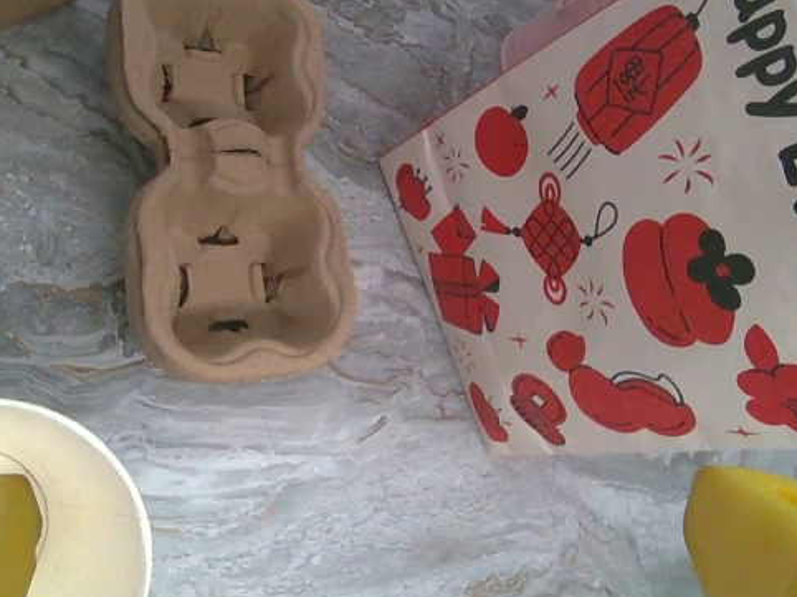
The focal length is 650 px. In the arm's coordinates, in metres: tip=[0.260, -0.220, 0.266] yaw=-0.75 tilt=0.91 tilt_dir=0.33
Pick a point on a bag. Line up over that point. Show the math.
Bag: at (635, 217)
Going straight down, the gripper lands at: (76, 486)
Error right in the picture ≈ 0.186 m
Error up in the picture ≈ 0.112 m
Picture right, in the arm's axes = (cos(yaw), sin(yaw)) = (cos(-0.75), sin(-0.75)) = (0.732, -0.682)
Picture up, in the arm's axes = (-sin(yaw), cos(yaw)) = (0.682, 0.732)
Move = error right × picture right + error up × picture up = 0.186 × (0.732, -0.682) + 0.112 × (0.682, 0.732) = (0.213, -0.045) m
New position = tip + move = (0.260, -0.220) + (0.213, -0.045) = (0.473, -0.265) m
Distance to move = √(0.213² + (-0.045)²) = 0.218 m
Already lined up (within 0.02 m)? 0.218 ≥ 0.02, so no
